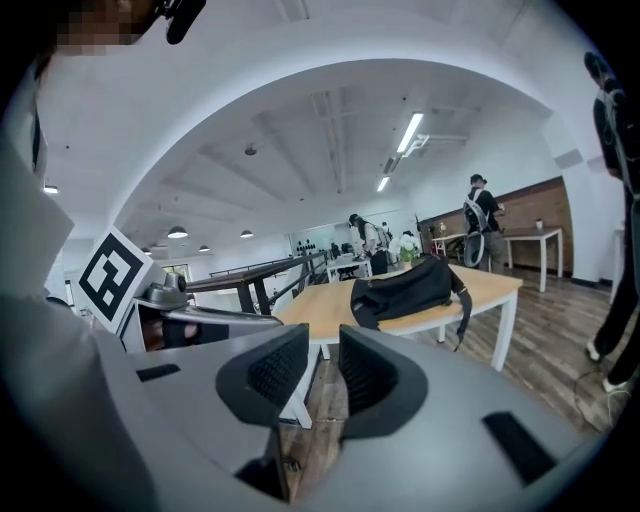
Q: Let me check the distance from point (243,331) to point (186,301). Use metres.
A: 0.08 m
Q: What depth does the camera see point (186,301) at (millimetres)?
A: 127 mm
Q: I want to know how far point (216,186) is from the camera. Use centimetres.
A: 369 cm
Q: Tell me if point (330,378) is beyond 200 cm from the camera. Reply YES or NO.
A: NO
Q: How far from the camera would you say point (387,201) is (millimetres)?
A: 5169 mm
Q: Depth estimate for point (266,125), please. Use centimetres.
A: 223 cm
